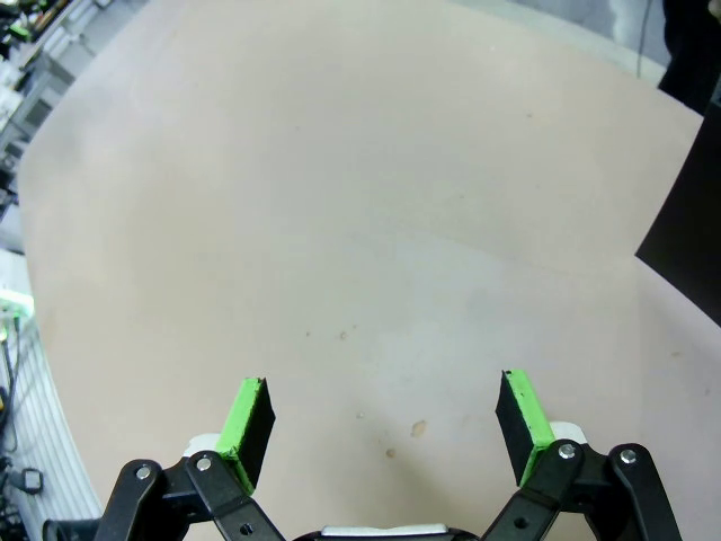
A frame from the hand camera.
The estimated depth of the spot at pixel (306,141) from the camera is 34 centimetres.
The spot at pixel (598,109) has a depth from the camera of 26 centimetres.
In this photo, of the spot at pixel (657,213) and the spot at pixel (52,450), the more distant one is the spot at pixel (52,450).
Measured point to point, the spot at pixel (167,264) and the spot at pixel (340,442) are 23 centimetres apart.
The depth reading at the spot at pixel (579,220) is 24 centimetres.
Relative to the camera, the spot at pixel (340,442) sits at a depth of 25 centimetres.
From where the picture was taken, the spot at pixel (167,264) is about 36 centimetres away.
